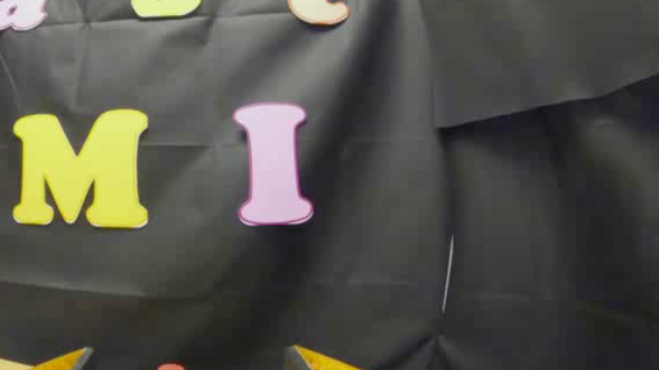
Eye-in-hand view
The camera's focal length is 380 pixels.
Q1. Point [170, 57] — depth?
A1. It's 690mm away.

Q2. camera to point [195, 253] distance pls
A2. It's 701mm away.

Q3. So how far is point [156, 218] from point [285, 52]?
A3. Best guess: 487mm.

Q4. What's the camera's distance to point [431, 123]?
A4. Estimated at 844mm.

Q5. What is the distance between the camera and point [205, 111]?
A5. Roughly 712mm.

